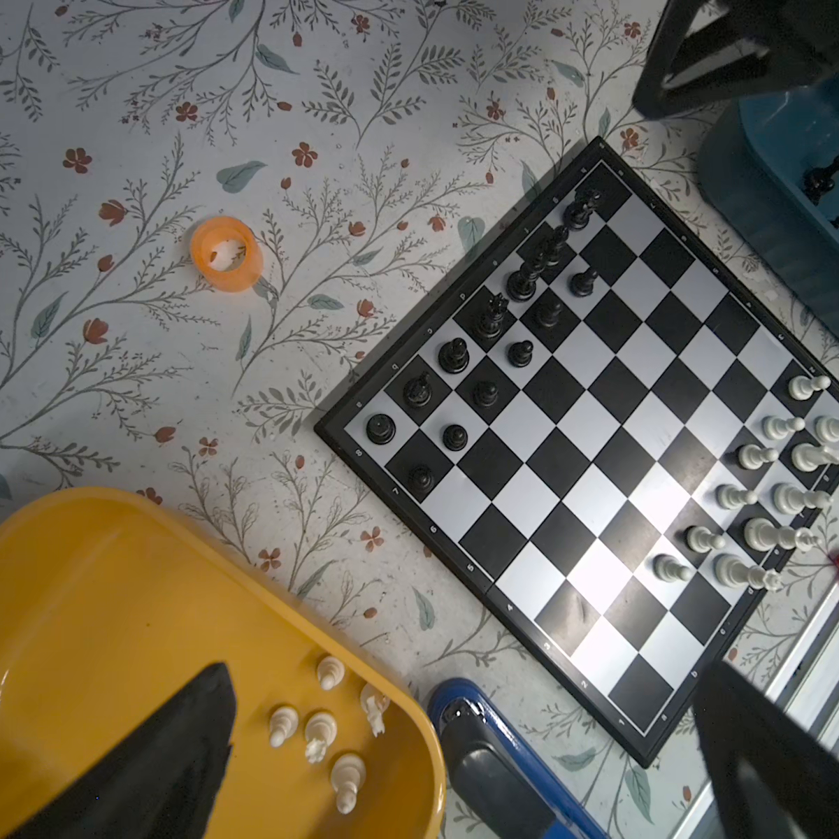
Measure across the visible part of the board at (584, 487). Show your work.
True span ≈ 27.8 cm
Edges: (476, 594), (766, 310)
Apparent span = √((766 - 476)² + (594 - 310)²) = 406 px
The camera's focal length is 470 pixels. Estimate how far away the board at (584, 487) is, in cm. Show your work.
Distance from the camera = focal length · true span / apparent span = 470 · 27.8 / 406 = 32.2 cm
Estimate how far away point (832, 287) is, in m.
0.33
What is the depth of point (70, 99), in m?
0.31
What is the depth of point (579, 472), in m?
0.31
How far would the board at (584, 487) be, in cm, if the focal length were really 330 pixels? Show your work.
Distance from the camera = focal length · true span / apparent span = 330 · 27.8 / 406 = 22.6 cm
